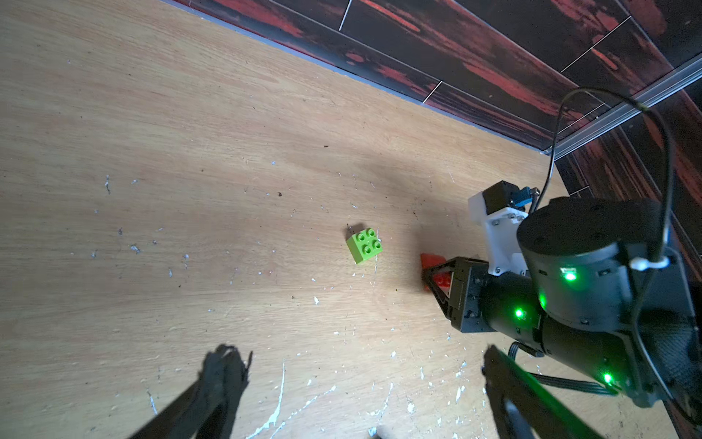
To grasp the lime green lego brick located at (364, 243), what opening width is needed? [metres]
Around 0.037 metres, I'd say.
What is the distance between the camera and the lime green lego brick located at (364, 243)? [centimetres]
Its depth is about 30.0 centimetres.
